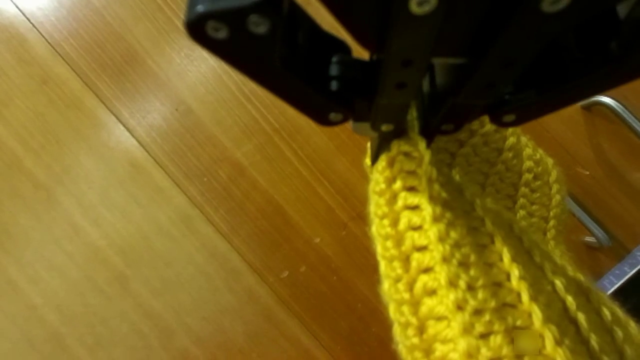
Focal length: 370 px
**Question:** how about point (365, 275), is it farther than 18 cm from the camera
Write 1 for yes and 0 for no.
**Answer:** 1

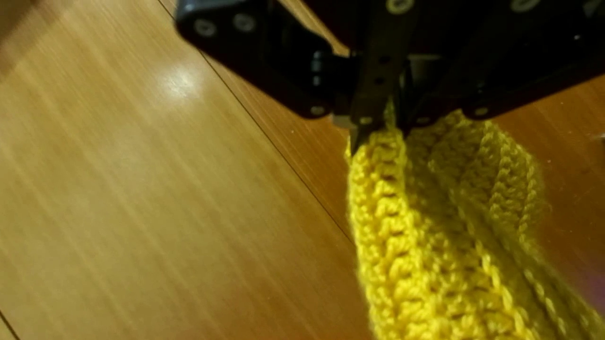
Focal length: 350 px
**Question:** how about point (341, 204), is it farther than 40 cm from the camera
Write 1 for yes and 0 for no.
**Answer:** 0

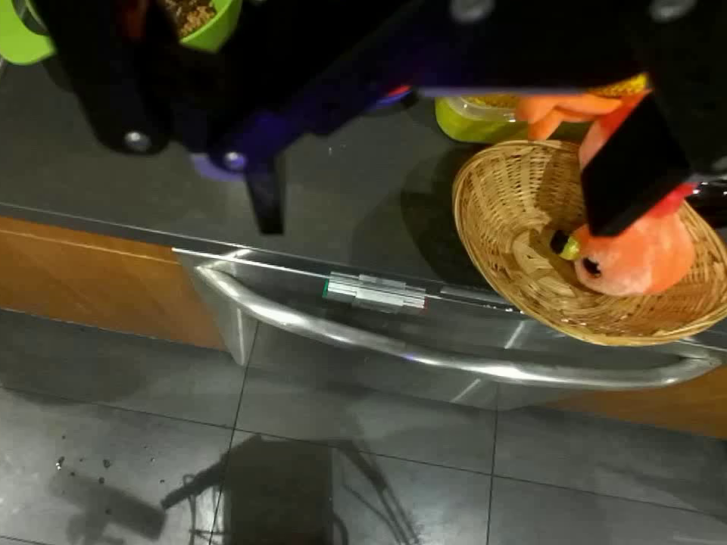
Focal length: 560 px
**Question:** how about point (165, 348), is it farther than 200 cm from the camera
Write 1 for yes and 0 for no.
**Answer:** 0

